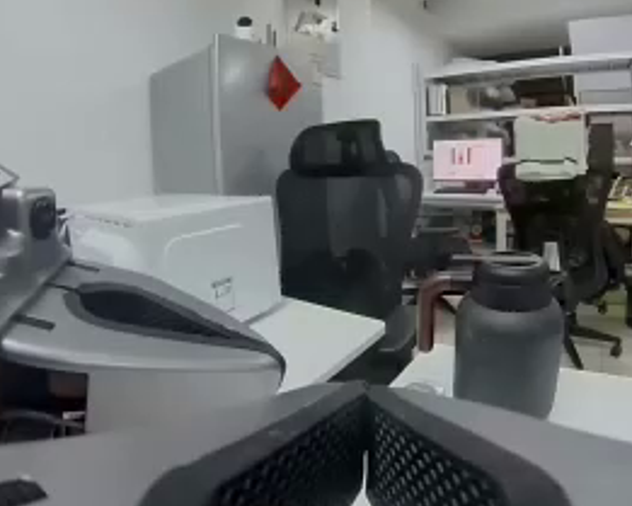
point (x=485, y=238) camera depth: 128.3 inches.
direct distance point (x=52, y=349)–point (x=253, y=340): 3.3 inches.
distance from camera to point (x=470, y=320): 15.7 inches.
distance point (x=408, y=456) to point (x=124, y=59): 65.1 inches.
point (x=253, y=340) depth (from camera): 6.8 inches.
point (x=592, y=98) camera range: 111.6 inches.
